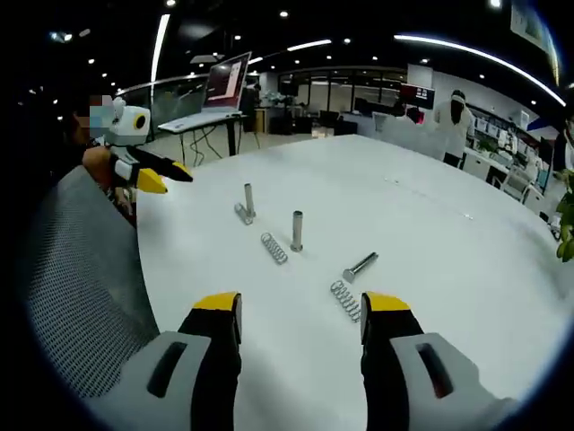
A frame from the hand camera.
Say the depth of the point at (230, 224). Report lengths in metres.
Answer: about 0.302 m
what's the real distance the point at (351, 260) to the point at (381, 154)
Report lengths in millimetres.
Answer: about 639 mm
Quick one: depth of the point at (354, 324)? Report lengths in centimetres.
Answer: about 16.0 cm
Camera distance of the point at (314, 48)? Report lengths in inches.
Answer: about 141.5 in
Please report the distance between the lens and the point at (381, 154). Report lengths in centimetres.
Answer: about 71.6 cm
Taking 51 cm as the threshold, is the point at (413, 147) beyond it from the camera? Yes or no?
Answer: yes
